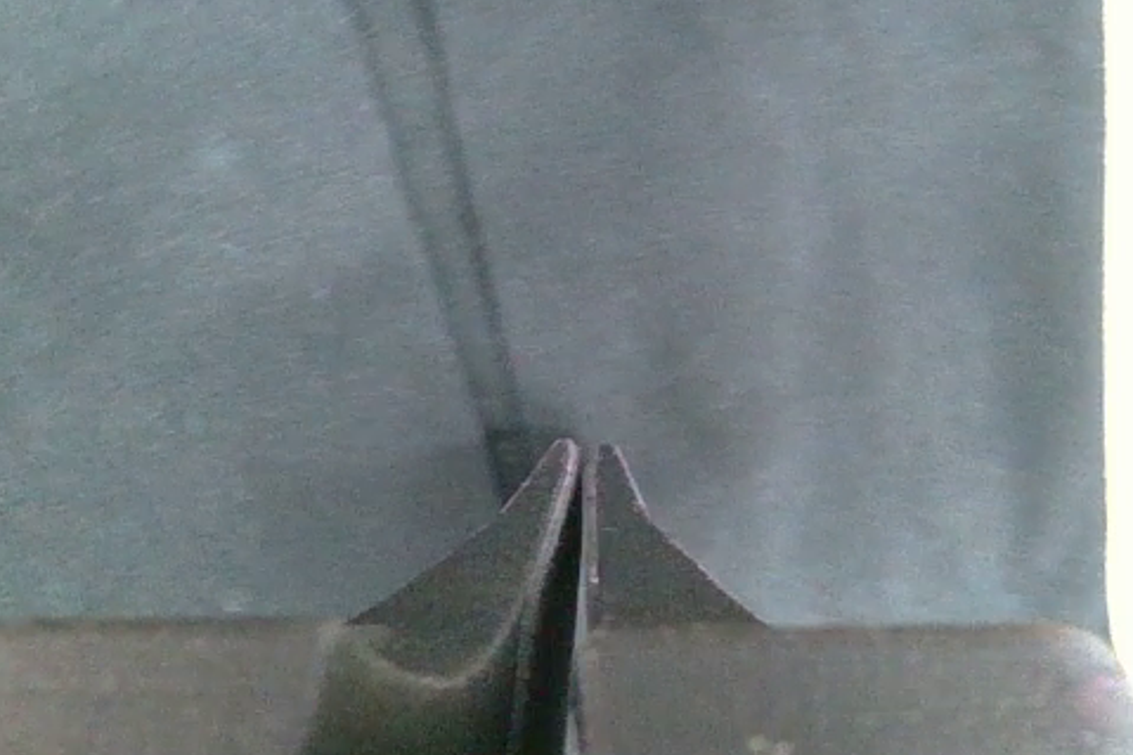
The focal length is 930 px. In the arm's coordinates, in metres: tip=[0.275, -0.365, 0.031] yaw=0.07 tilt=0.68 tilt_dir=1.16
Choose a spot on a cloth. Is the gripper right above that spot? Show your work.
Cloth: pixel (805, 124)
Spot straight below the gripper: (555, 433)
Gap right in the picture: about 0.046 m
Gap up in the picture: about 0.052 m
Picture right, in the arm's axes = (cos(yaw), sin(yaw)) = (cos(0.07), sin(0.07)) = (0.998, 0.070)
Picture up, in the arm's axes = (-sin(yaw), cos(yaw)) = (-0.070, 0.998)
Move = gap right * picture right + gap up * picture up = 0.046 * (0.998, 0.070) + 0.052 * (-0.070, 0.998) = (0.042, 0.055) m
Goal = tip + move = (0.275, -0.365) + (0.042, 0.055) = (0.317, -0.310) m
Length of the move = sqrt(0.042^2 + 0.055^2) = 0.069 m
Lined up (within 0.02 m)? 0.069 >= 0.02, so no
